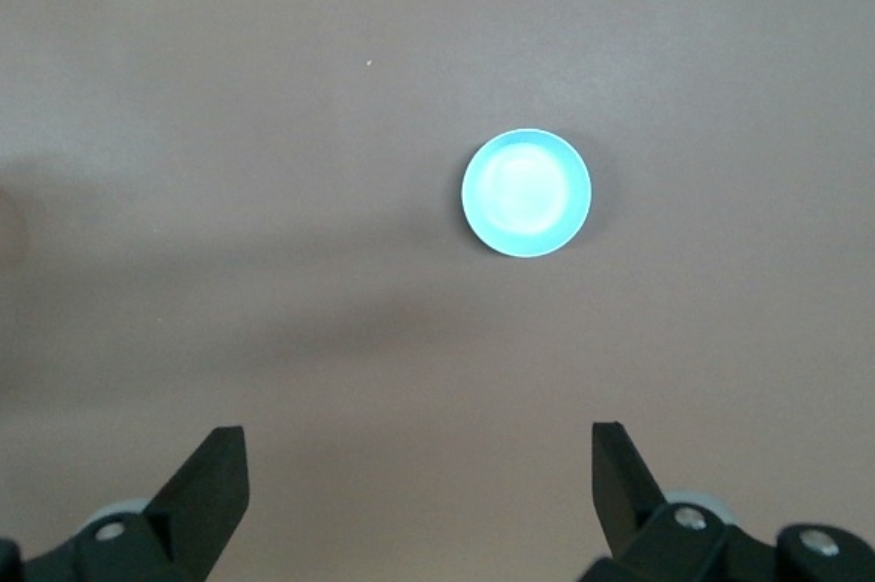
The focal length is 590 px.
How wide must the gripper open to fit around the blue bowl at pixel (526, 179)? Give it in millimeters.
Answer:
about 121 mm
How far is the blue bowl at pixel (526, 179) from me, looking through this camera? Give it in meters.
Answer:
about 0.569 m
